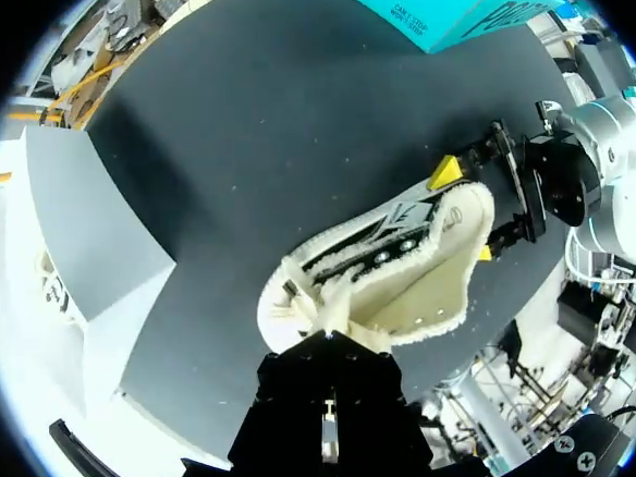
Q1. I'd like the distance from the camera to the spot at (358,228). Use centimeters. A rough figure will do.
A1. Its depth is about 21 centimeters.

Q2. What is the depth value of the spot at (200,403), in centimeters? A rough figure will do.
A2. Somewhere near 26 centimeters.

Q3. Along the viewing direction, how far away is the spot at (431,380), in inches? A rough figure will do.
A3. Its depth is about 11 inches.

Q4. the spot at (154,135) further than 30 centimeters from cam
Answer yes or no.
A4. no

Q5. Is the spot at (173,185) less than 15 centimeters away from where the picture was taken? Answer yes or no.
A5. no

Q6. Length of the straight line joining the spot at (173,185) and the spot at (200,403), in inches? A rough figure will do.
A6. I get 13 inches.

